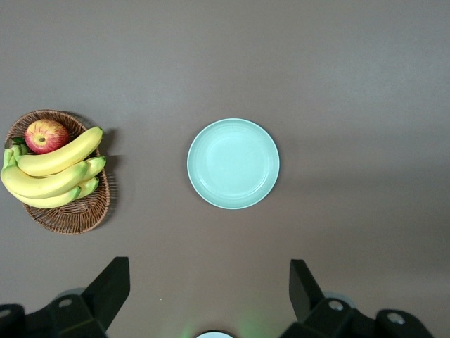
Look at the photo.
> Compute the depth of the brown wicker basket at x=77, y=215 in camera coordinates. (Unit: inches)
~24.8 inches
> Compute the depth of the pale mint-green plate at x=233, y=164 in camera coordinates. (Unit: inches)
~24.0 inches
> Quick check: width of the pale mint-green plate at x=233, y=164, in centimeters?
~20.1 centimeters
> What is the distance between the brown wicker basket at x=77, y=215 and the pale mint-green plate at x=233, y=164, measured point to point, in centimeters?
~38.0 centimeters
